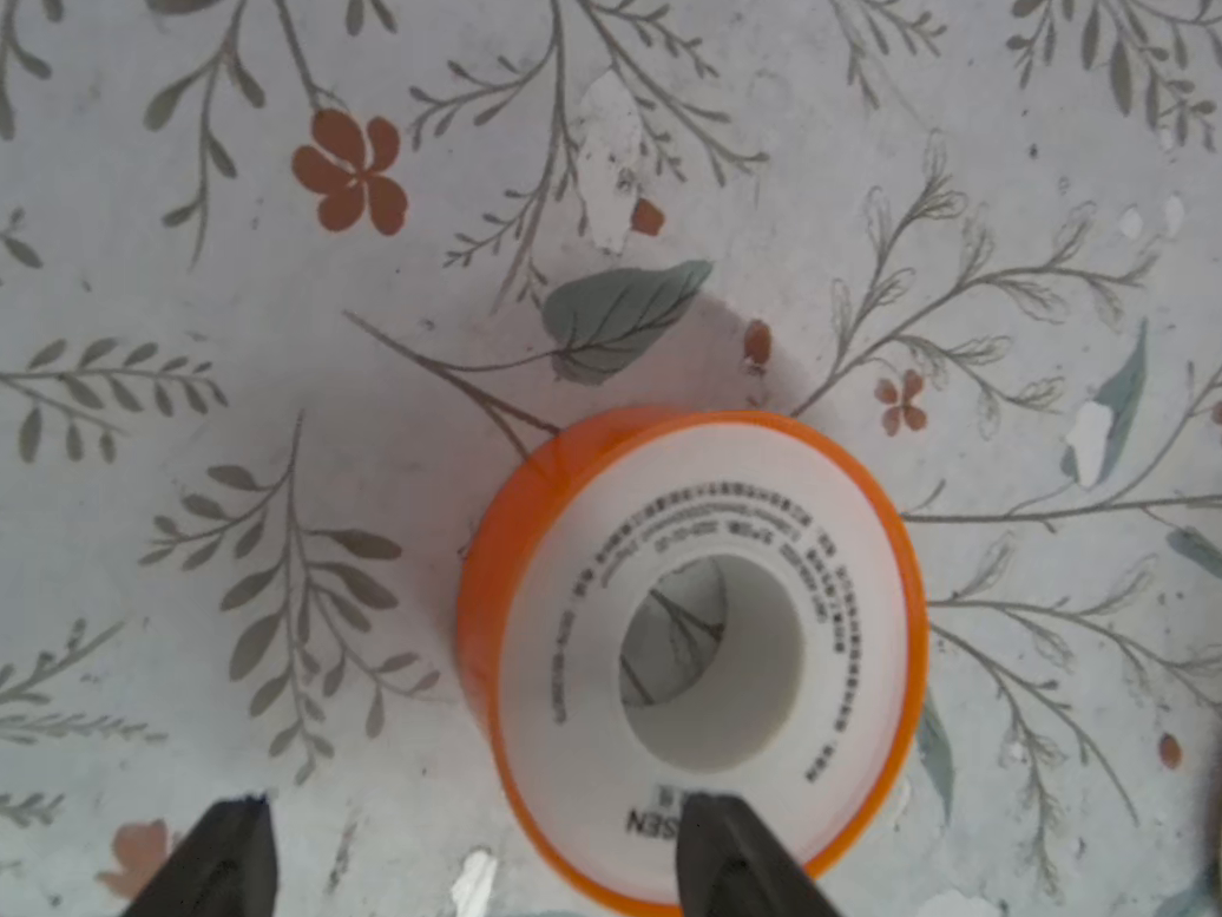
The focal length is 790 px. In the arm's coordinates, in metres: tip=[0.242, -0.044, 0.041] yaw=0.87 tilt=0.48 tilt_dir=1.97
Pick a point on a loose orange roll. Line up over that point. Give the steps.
Loose orange roll: at (832, 572)
Where the gripper would land: (451, 720)
Error right in the picture ~ 0.055 m
Error up in the picture ~ 0.024 m
Picture right, in the arm's axes = (cos(yaw), sin(yaw)) = (cos(0.87), sin(0.87)) = (0.645, 0.764)
Picture up, in the arm's axes = (-sin(yaw), cos(yaw)) = (-0.764, 0.645)
Move = error right * picture right + error up * picture up = 0.055 * (0.645, 0.764) + 0.024 * (-0.764, 0.645) = (0.017, 0.058) m
Target = tip + move = (0.242, -0.044) + (0.017, 0.058) = (0.259, 0.014) m
Length of the move = sqrt(0.017**2 + 0.058**2) = 0.060 m
Already lined up (within 0.02 m)? 0.060 >= 0.02, so no
